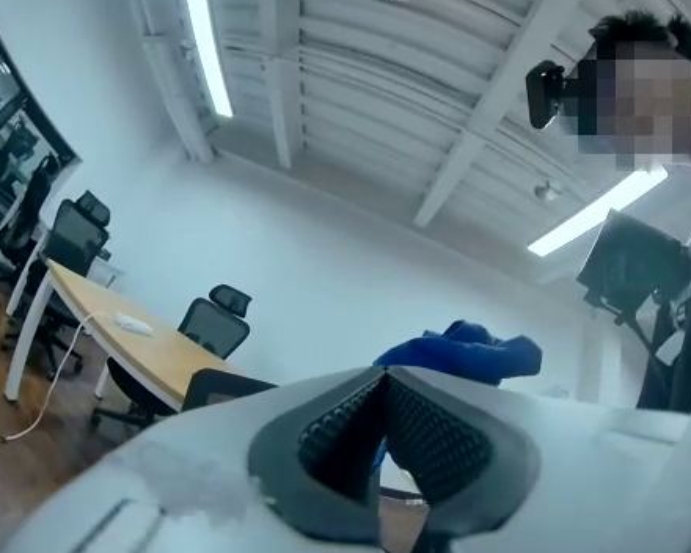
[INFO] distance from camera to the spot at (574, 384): 208 centimetres.
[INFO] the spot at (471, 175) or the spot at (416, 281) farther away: The spot at (416, 281).
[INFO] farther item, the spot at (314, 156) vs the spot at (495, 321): The spot at (314, 156).
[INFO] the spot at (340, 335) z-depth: 219 centimetres.
